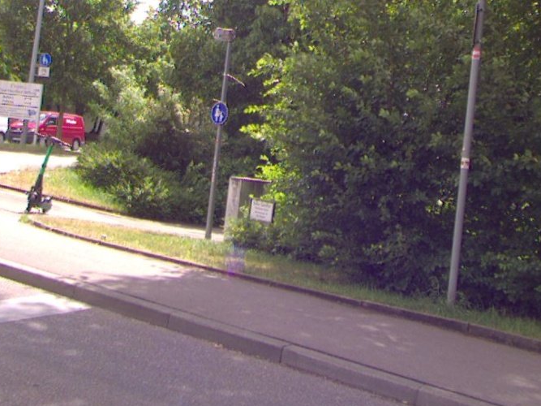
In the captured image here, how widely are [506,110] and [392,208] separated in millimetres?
1631

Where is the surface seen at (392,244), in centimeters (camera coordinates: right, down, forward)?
(130, 41, 871)

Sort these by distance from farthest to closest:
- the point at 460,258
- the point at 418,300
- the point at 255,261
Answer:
the point at 255,261 > the point at 418,300 > the point at 460,258

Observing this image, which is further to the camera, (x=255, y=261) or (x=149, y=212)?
(x=149, y=212)

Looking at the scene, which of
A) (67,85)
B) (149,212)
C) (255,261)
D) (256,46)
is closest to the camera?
(255,261)

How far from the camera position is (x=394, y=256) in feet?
27.7

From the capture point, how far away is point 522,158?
29.5ft

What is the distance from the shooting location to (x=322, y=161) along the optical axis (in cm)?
915

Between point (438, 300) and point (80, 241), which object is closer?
point (438, 300)

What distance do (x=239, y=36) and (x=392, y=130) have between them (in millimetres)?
17408

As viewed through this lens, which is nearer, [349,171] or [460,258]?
[460,258]

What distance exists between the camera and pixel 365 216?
8.75m

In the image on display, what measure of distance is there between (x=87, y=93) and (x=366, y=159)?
2009 centimetres

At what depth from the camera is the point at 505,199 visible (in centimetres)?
884

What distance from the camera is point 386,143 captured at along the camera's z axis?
9293 millimetres

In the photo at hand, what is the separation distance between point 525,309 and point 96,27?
2231 cm

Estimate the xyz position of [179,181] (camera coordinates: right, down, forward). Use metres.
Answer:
(-2.49, -0.58, 21.90)

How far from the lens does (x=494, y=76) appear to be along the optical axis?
8.89 m

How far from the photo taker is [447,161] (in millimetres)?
9444

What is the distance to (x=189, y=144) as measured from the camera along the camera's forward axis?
21.9m

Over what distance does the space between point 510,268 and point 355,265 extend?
2.00 metres

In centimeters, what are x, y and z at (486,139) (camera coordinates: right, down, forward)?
(233, -68, 872)

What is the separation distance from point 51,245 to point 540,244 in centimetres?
535
